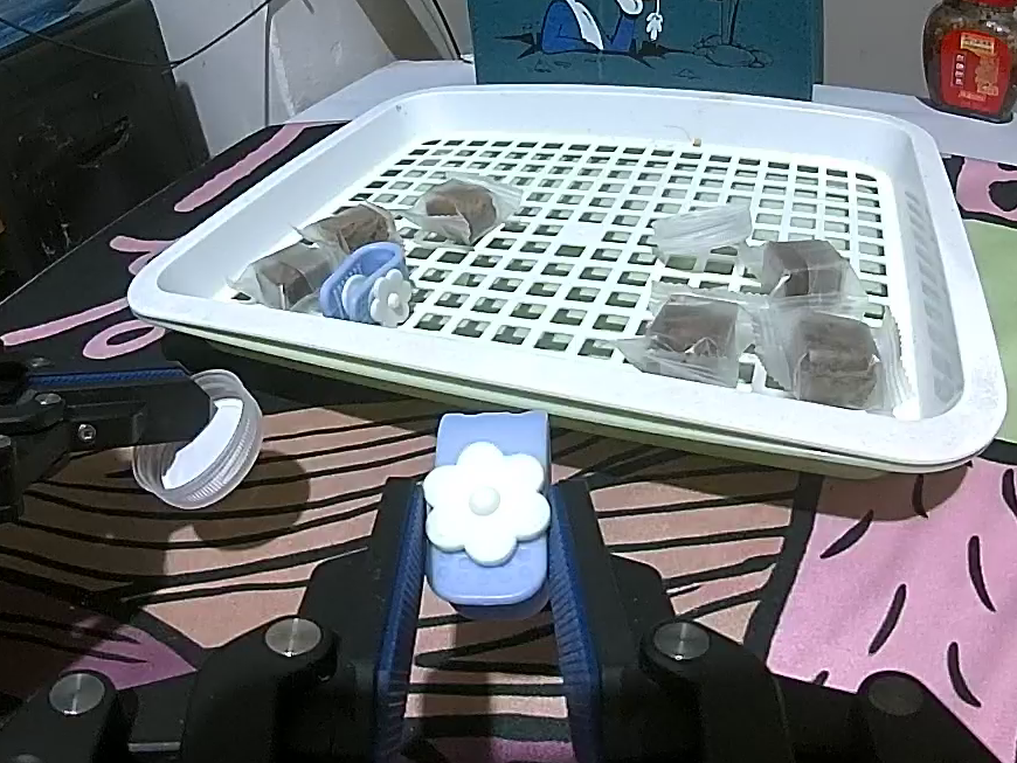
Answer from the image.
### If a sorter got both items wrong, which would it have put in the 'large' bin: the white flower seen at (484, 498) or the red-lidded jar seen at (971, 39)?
The white flower

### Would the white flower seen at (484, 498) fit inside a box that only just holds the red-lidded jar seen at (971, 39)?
Yes

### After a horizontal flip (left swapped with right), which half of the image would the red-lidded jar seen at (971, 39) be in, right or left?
Left

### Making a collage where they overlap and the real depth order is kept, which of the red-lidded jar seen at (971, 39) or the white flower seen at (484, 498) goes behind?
The red-lidded jar

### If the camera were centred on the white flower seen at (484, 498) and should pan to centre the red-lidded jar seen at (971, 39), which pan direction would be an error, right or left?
Left

